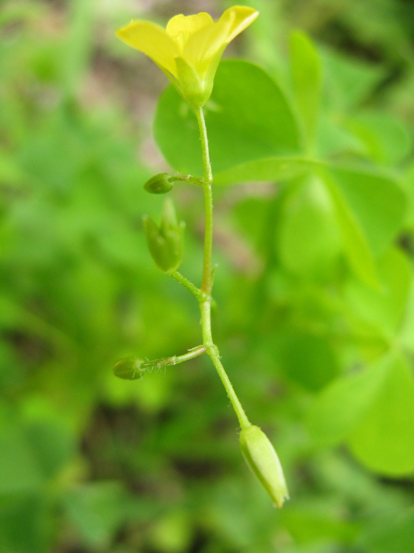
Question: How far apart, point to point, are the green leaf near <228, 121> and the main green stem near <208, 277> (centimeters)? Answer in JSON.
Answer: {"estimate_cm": 2.6}

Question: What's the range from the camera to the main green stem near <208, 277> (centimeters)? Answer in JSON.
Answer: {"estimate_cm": 5.9}

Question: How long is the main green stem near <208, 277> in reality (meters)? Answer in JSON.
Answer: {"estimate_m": 0.024}

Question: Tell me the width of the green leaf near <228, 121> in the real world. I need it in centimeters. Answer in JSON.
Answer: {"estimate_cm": 1.0}

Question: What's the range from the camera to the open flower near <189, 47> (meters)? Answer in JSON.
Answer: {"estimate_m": 0.055}

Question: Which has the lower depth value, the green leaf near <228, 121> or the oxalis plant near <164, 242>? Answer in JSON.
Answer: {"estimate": "oxalis plant"}

